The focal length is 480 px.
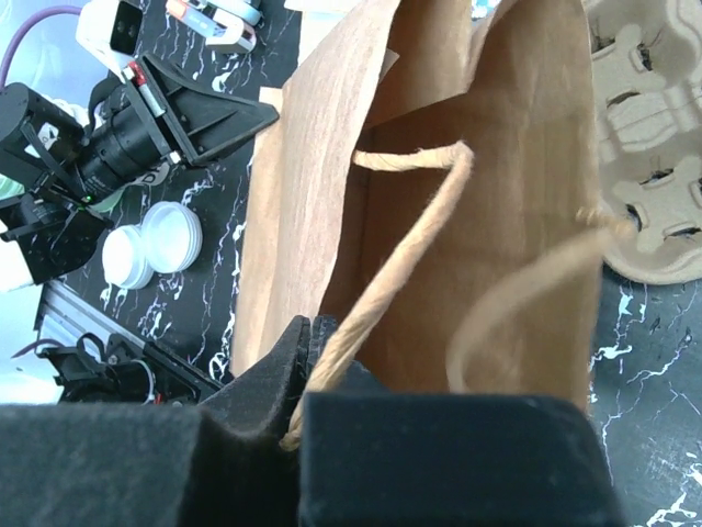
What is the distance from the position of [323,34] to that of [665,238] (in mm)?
391

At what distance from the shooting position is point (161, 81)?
0.401 m

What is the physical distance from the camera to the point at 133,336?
677 mm

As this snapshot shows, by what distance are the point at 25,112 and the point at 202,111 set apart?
0.135 m

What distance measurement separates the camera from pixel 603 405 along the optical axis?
0.379 m

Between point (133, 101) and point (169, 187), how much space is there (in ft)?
0.861

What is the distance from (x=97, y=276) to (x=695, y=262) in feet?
2.457

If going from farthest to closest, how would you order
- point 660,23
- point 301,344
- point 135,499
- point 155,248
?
point 155,248, point 660,23, point 301,344, point 135,499

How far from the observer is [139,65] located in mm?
392

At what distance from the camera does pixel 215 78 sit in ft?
2.018

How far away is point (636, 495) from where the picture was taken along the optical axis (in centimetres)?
36.5

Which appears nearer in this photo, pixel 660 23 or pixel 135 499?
pixel 135 499

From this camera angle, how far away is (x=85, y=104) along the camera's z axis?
2.478 ft

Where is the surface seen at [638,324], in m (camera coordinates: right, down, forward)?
(0.222, 0.047, 0.370)

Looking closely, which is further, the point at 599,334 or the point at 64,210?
the point at 64,210

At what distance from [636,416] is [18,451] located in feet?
1.404

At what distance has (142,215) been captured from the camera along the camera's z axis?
67.8cm

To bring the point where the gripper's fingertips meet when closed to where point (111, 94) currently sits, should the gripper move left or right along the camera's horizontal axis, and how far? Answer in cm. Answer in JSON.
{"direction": "left", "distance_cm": 20.2}

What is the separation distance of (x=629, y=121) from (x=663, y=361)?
180 mm

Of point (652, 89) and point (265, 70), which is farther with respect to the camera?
point (265, 70)

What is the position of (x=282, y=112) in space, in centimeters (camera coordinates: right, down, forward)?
(-5.9, -13.0, 40.8)

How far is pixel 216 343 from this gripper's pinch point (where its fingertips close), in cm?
47.8

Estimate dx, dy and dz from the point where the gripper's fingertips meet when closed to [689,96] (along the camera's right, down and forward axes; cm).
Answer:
(23.0, -12.7, 16.2)

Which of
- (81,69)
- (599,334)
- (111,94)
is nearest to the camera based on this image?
(599,334)

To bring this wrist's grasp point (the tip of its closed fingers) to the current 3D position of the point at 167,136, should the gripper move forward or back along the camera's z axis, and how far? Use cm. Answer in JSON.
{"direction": "forward", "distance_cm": 25.7}

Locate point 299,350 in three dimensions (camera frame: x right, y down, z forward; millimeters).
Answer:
(-12, 20, 110)

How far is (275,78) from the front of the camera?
1.849ft
